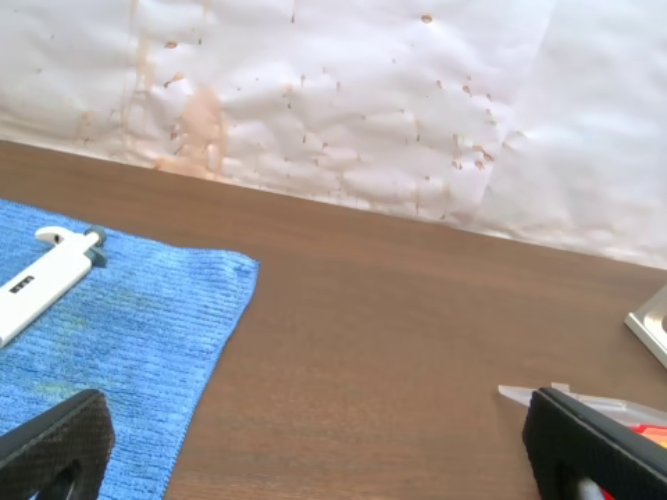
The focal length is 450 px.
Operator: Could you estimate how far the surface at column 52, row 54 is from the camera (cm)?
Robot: 52.1
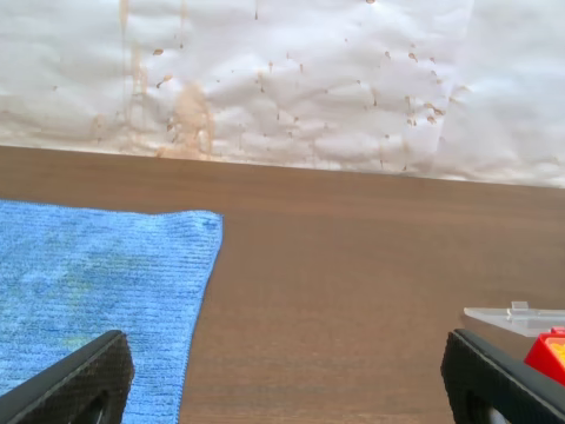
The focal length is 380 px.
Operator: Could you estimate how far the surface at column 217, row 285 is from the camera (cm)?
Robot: 36.1
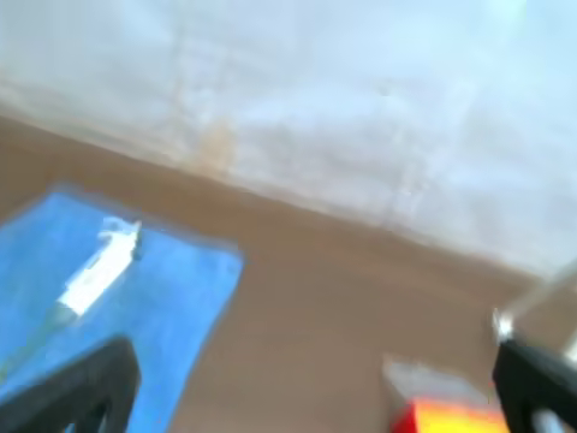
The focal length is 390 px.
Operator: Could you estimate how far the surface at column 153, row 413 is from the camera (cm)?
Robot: 38.3
